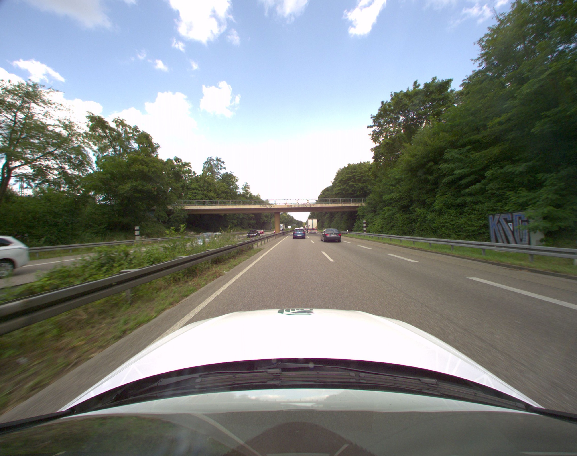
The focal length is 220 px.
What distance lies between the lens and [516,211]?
11.3 meters

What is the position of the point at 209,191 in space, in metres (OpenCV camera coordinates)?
(-18.95, -8.02, 49.38)

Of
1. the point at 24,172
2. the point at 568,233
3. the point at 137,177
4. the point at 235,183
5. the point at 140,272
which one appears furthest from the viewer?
the point at 235,183

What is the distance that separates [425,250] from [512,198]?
492cm

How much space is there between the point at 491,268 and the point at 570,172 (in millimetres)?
7300

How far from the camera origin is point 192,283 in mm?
5840

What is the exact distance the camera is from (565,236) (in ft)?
31.3

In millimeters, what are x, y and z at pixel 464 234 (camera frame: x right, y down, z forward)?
(11248, 480, 14087)

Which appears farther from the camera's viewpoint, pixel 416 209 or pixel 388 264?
pixel 416 209

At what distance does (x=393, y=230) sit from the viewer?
24723mm

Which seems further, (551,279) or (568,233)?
(568,233)

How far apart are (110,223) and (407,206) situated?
3394 cm

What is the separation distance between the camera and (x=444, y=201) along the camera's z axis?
16.1 meters

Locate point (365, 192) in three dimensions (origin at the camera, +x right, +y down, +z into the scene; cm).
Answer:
(1648, -756, 4894)

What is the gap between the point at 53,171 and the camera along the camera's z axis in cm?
1641

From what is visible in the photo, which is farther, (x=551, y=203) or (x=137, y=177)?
(x=137, y=177)

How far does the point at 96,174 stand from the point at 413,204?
98.1 ft

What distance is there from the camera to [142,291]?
437 cm

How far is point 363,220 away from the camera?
37.6m

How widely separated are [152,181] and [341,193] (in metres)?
37.9

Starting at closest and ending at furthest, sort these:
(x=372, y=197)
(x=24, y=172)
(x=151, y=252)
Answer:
(x=151, y=252) → (x=24, y=172) → (x=372, y=197)

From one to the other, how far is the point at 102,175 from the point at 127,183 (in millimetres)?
2296

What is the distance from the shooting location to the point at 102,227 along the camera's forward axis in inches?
921
